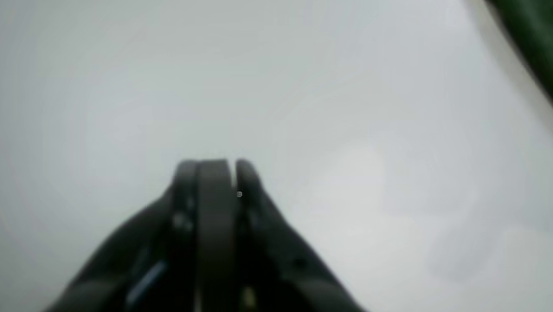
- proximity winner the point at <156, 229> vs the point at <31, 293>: point at <156, 229>
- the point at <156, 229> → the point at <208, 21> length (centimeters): 14.0
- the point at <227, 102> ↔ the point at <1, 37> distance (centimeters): 9.9
